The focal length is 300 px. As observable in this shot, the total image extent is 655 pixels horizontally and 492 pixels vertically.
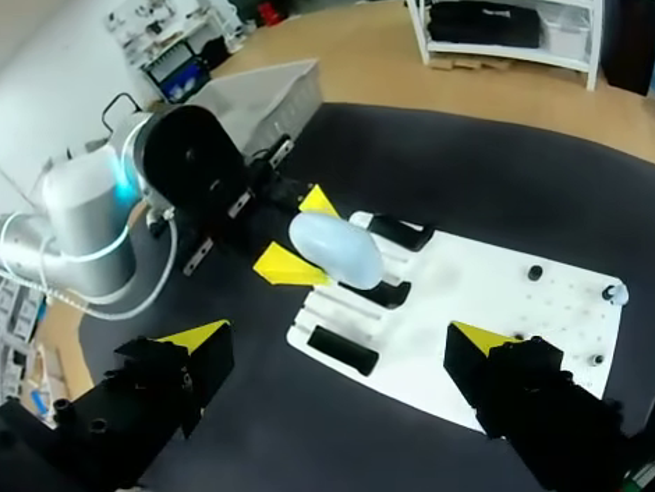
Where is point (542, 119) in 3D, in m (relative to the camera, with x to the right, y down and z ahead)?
(1.078, -0.626, 1.092)

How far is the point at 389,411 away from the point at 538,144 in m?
0.333

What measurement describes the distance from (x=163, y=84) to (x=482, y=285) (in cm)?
395.6

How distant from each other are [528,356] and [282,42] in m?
3.772

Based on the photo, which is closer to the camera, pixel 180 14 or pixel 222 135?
pixel 222 135

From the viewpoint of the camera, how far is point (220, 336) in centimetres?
9.8

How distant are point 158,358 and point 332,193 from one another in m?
0.310

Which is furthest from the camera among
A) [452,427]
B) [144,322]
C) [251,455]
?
[144,322]

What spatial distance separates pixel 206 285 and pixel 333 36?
294.7 centimetres

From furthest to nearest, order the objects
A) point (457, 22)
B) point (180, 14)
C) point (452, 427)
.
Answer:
point (180, 14), point (457, 22), point (452, 427)

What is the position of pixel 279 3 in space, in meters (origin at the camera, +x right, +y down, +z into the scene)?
(-0.794, -3.502, 3.193)

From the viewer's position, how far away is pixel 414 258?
10.61 inches

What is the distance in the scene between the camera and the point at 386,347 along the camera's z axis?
9.51 inches

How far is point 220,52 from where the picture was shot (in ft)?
11.078

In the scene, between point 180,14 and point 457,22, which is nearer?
point 457,22

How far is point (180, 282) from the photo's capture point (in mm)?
390

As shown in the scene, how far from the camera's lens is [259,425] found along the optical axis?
0.251 meters

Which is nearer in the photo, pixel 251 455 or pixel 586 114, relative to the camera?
pixel 251 455

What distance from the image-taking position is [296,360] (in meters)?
0.272

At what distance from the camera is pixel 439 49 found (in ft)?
4.853

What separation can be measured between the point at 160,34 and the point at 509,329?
14.766ft

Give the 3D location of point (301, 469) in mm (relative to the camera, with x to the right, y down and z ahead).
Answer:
(-28, 209, 217)

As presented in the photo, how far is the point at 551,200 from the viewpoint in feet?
0.781
